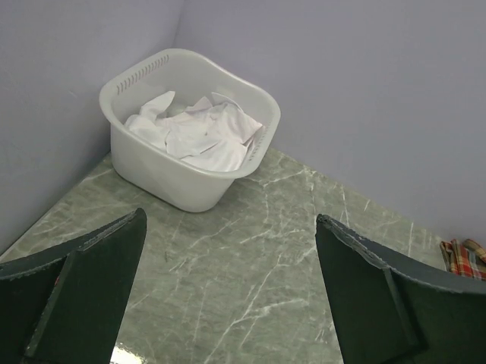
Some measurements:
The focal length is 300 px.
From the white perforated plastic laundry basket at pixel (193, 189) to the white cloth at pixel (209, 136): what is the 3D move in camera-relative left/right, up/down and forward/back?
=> Right: 0.4 inches, up: 4.6 inches and forward: 7.0 inches.
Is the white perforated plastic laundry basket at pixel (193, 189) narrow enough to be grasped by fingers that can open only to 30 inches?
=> Yep.
